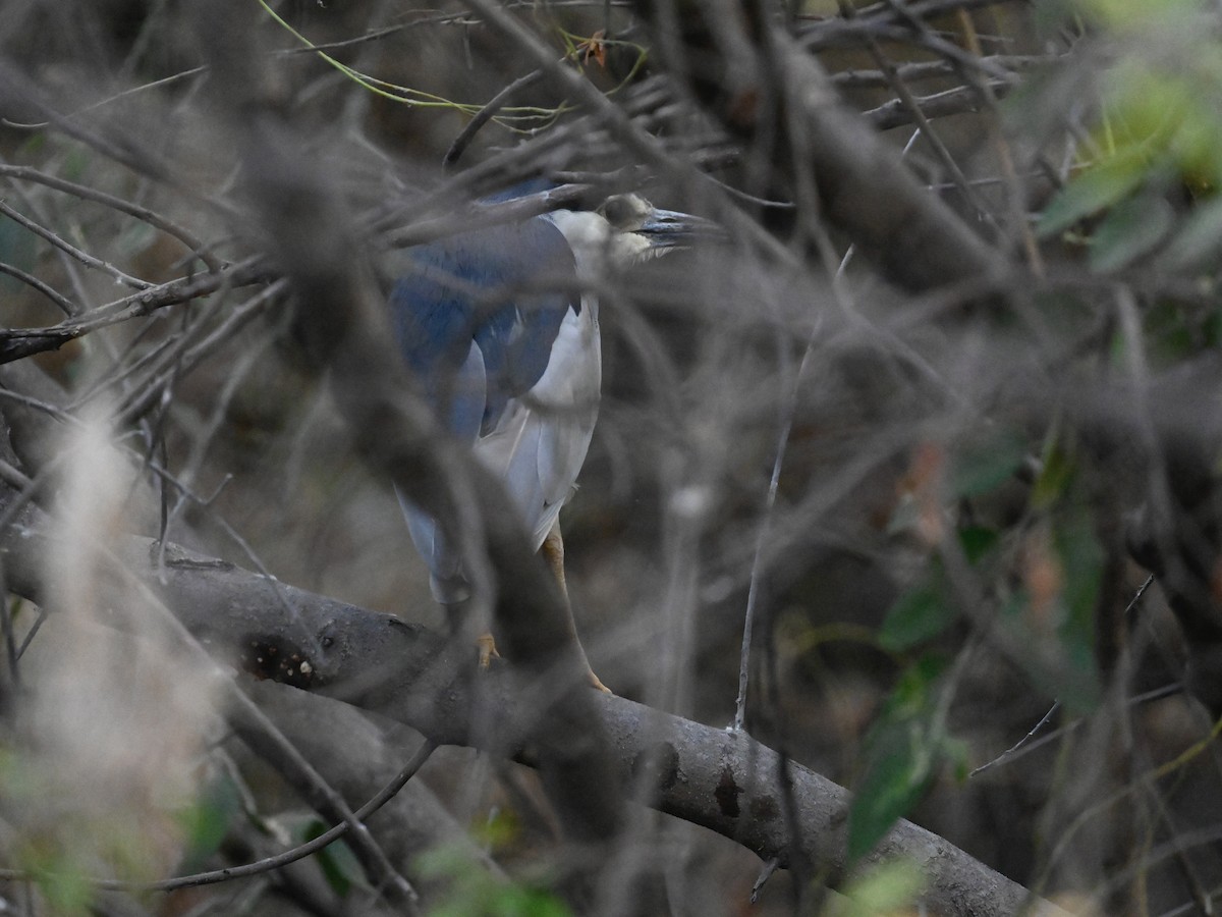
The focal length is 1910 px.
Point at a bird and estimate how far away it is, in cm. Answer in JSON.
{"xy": [519, 356], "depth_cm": 144.9}
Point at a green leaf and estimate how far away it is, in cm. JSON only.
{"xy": [897, 758], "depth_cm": 102.1}
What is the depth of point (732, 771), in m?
1.21
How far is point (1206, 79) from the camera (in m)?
0.92
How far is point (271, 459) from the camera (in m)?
1.99
